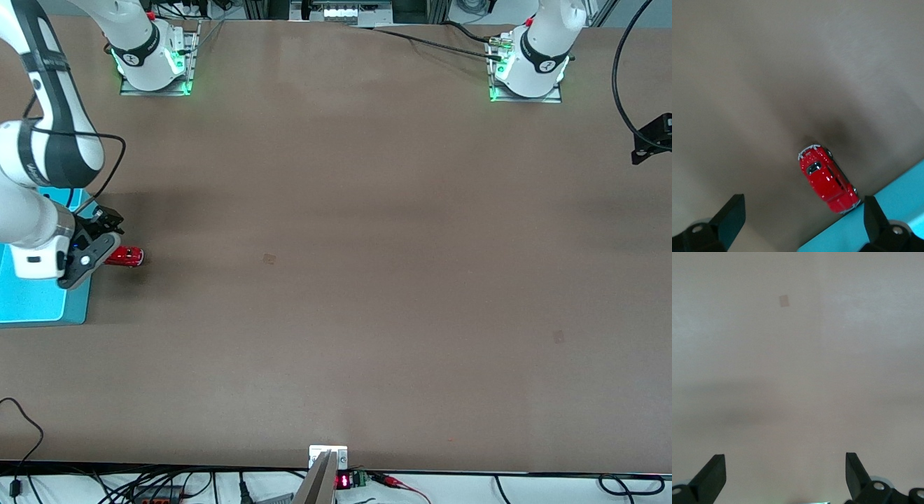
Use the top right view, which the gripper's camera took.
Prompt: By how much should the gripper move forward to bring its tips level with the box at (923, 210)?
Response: 1.5 inches.

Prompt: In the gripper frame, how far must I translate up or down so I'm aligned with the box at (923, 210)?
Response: Down: 1.2 inches.

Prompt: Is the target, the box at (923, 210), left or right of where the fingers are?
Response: Right.

